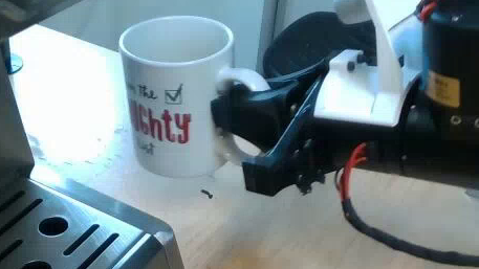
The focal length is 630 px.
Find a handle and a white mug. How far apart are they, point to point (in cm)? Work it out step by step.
Handle: pixel (249, 79), depth: about 42.6 cm
White mug: pixel (177, 118), depth: about 43.8 cm
Difference in the image plane: about 5.5 cm
Depth difference = 43.8 - 42.6 = 1.2 cm
Straight-line distance = sqrt(difference in the image plane^2 + depth difference^2) = sqrt(5.5^2 + 1.2^2) = 5.6 cm
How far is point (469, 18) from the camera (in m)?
0.291
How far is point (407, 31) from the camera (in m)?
0.342
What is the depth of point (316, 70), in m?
0.392
